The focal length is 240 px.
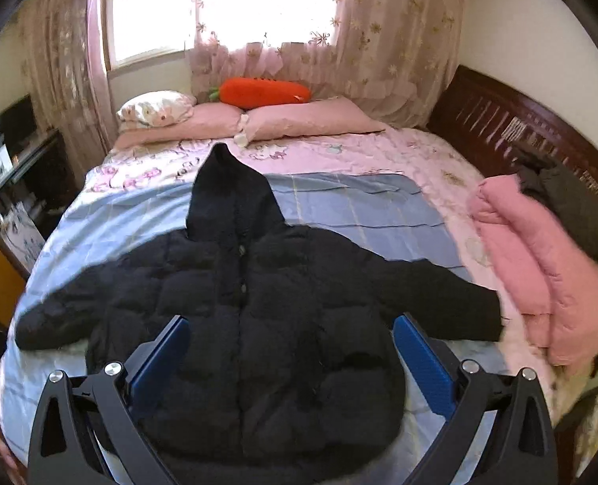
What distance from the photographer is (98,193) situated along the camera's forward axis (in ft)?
2.256

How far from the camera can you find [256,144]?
37.73 inches

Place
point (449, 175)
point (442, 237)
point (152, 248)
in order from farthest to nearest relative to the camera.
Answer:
point (449, 175)
point (442, 237)
point (152, 248)

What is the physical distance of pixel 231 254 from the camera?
519 millimetres

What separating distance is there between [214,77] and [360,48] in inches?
32.66

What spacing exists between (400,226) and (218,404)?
62.0cm

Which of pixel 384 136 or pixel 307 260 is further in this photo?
pixel 384 136

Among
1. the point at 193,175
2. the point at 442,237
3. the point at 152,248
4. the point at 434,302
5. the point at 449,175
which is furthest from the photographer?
the point at 449,175

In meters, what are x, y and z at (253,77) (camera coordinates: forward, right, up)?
(1.110, -0.248, 0.916)

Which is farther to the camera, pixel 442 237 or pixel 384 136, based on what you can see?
pixel 384 136

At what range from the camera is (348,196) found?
730mm

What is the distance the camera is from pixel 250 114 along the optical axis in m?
1.031

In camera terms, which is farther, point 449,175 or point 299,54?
point 299,54

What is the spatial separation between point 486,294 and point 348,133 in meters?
0.928

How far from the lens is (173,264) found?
477 mm

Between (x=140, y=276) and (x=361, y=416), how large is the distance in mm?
481

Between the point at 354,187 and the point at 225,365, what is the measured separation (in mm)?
626

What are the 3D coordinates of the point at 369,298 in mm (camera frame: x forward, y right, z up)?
(431, 130, -103)

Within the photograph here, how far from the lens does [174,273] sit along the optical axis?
1.528ft

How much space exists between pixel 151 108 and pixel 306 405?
1.242m

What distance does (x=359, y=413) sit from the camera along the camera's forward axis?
0.851 ft

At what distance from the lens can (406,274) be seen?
45.2 centimetres

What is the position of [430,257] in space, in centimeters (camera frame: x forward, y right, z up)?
(57.7, 34.7, -3.9)
